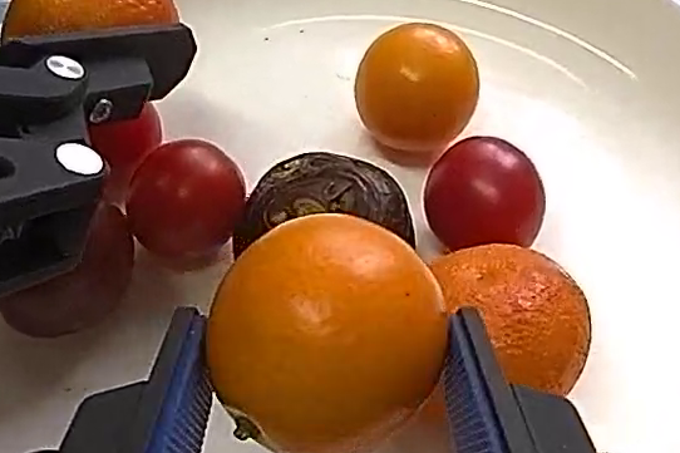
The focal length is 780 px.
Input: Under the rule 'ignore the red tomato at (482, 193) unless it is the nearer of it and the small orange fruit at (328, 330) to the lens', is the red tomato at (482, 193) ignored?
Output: yes
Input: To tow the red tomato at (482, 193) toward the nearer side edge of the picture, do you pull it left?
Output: no
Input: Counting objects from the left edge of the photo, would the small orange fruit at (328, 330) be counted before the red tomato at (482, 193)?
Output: yes
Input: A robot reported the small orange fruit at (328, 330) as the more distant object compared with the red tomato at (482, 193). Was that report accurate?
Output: no
